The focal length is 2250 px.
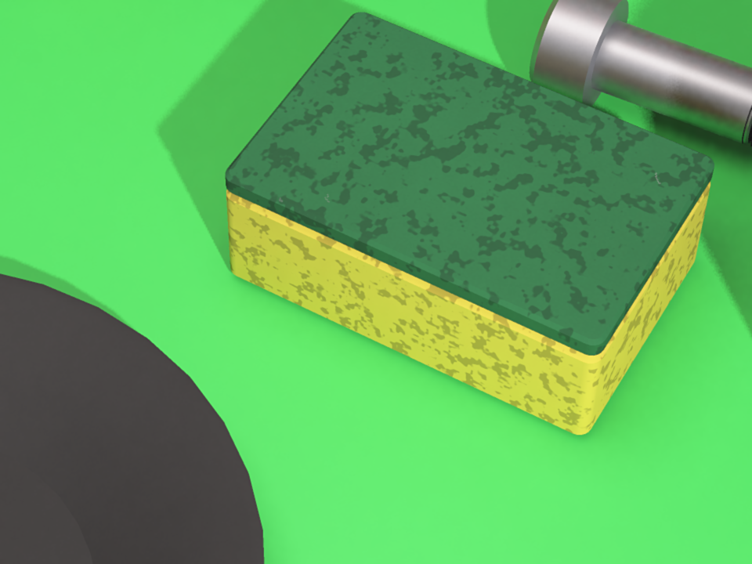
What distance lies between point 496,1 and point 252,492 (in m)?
0.188

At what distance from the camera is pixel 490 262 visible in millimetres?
525

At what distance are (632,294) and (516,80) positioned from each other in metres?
0.071

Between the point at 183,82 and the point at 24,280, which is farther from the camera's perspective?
the point at 183,82

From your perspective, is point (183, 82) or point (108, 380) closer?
point (108, 380)

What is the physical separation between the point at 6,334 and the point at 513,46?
170 millimetres

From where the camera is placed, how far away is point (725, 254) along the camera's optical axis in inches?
22.78

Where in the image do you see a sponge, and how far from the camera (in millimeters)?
(468, 218), 533 millimeters

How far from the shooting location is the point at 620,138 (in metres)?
0.550

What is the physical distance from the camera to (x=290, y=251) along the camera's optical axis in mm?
548

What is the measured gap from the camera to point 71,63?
616 millimetres

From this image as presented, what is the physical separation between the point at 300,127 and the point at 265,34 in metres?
0.080

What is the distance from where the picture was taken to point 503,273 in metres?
0.523

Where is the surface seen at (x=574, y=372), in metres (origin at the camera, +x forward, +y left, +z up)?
(0.523, -0.046, -0.021)

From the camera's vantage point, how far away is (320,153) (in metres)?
0.545

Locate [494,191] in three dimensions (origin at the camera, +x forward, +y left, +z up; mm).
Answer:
(539, -28, 22)

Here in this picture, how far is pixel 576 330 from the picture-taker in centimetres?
51.4
